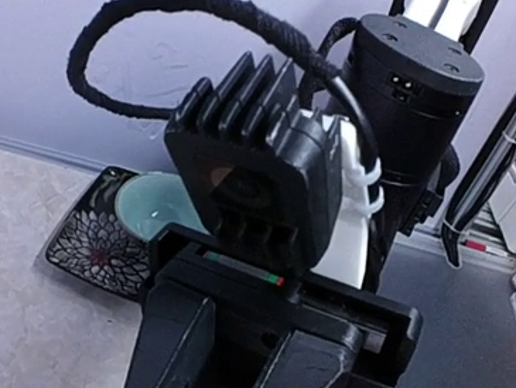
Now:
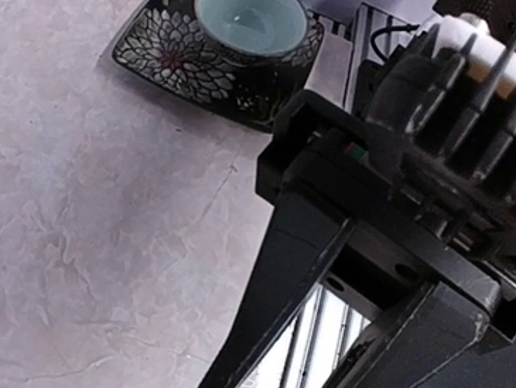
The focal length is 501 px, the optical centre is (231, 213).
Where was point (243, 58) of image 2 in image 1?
hidden
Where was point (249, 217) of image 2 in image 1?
out of view
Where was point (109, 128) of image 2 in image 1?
[46, 321]
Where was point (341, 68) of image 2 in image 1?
hidden
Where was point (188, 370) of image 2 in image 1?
out of view
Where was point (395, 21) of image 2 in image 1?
hidden
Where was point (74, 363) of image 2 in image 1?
out of view
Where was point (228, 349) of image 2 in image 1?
moved
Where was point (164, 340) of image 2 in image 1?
out of view
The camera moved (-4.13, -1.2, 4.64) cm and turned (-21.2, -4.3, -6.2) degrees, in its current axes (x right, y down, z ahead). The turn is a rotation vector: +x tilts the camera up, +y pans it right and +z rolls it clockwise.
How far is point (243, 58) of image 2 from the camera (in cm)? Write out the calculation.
In image 1: hidden, so can't triangulate
Depth ≈ 47.5 cm
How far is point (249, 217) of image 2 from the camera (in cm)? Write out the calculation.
In image 1: out of view, so can't triangulate
Depth ≈ 46.8 cm
